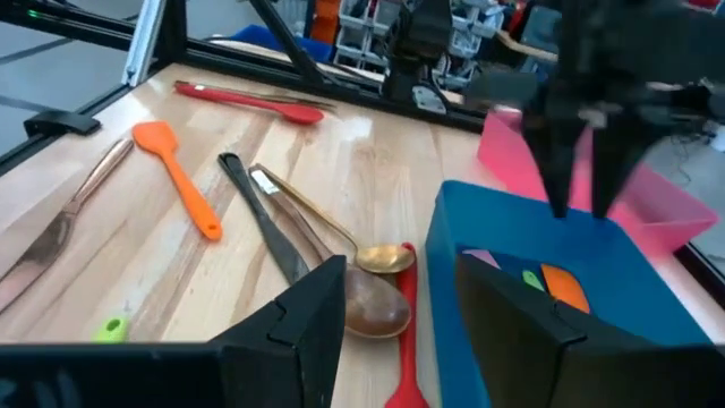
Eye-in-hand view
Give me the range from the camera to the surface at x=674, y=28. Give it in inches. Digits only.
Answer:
7.4
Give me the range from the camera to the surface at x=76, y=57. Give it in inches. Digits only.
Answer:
88.2
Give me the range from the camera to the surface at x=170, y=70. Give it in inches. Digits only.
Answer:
21.3
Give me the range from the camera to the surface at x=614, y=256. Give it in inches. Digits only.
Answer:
13.5
